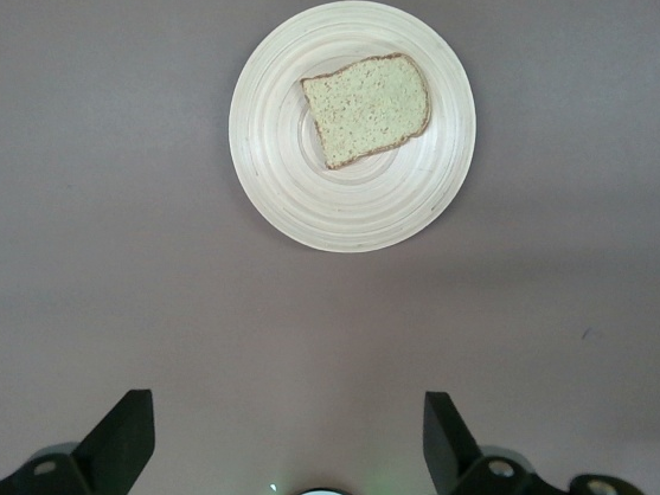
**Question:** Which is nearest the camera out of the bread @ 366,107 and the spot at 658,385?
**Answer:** bread @ 366,107

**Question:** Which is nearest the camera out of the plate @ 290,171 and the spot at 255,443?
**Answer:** plate @ 290,171

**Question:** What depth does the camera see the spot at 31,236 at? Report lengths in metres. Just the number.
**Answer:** 0.641

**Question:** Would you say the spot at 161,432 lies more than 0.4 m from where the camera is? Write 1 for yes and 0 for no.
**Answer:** 1

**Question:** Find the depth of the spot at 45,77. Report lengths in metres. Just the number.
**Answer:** 0.593

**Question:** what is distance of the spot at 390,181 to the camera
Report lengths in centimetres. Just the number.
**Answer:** 59.7

